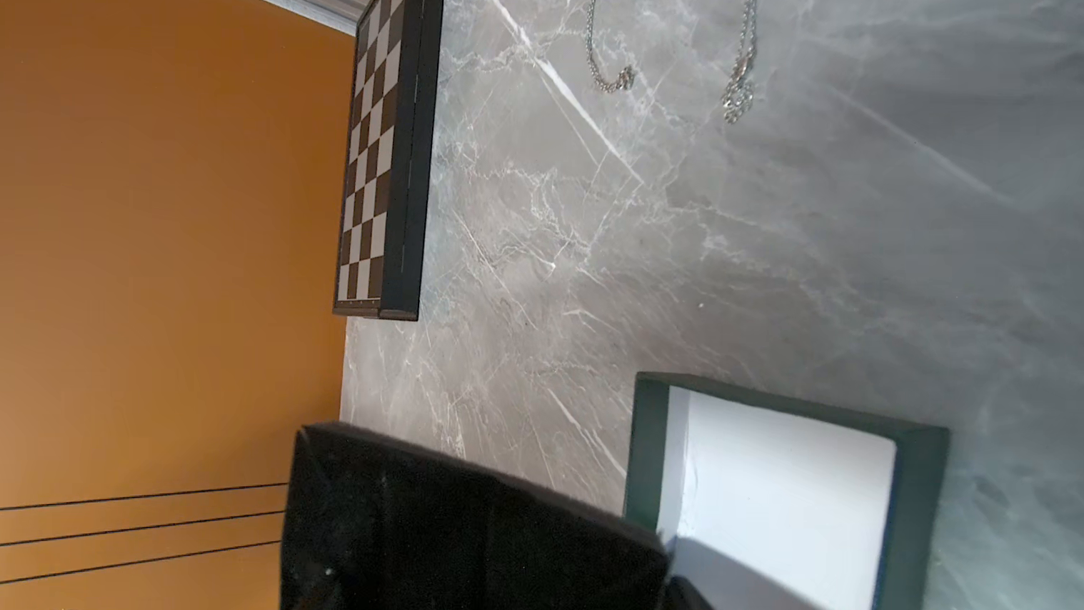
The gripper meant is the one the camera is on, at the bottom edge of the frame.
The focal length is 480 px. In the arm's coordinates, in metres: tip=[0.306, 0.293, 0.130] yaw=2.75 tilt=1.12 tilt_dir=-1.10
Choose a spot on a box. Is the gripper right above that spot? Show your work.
Box: at (786, 493)
Spot straight below the gripper: (505, 603)
Offset right in the picture ≈ -0.006 m, ignoring height (the point only appears right of the landing spot because of the viewpoint)
Offset up in the picture ≈ 0.012 m
Picture right, in the arm's axes = (cos(yaw), sin(yaw)) = (cos(2.75), sin(2.75)) = (-0.924, 0.382)
Picture up, in the arm's axes = (-sin(yaw), cos(yaw)) = (-0.382, -0.924)
Move = offset right * picture right + offset up * picture up = -0.006 * (-0.924, 0.382) + 0.012 * (-0.382, -0.924) = (0.001, -0.013) m
Goal = tip + move = (0.306, 0.293) + (0.001, -0.013) = (0.307, 0.280) m
Length of the move = sqrt(0.001^2 + (-0.013)^2) = 0.013 m
Lined up (within 0.02 m)? 0.013 < 0.02, so yes
